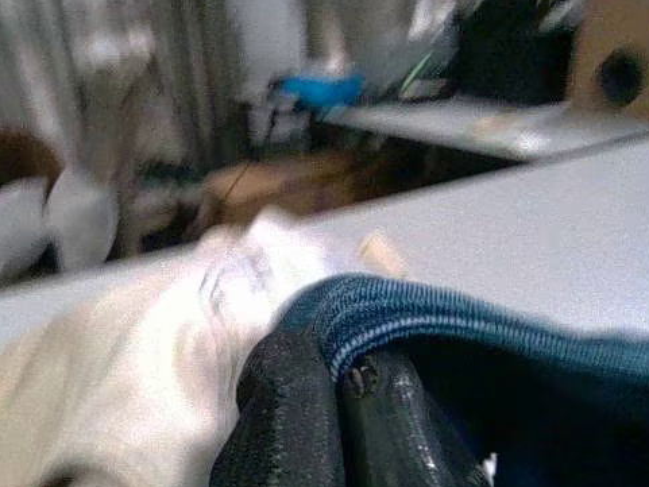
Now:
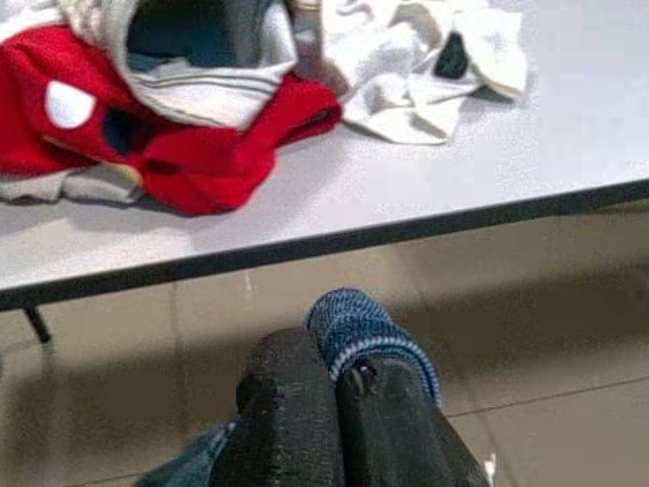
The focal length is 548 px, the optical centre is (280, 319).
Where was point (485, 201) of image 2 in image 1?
out of view
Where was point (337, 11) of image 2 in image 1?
out of view
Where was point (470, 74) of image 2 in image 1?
out of view
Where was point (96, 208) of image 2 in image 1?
out of view
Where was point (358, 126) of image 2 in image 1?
out of view
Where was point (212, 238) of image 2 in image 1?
out of view
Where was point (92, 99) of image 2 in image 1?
out of view
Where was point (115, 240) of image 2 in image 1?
out of view
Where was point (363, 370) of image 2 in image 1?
on the gripper
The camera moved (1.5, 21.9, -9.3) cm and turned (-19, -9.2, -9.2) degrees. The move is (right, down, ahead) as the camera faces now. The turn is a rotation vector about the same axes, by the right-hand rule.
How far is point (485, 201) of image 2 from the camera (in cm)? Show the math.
Match in image 1: out of view, so can't triangulate
Estimated depth: about 30.7 cm
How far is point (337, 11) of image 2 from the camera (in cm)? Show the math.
Match in image 1: out of view, so can't triangulate
Estimated depth: about 34.4 cm
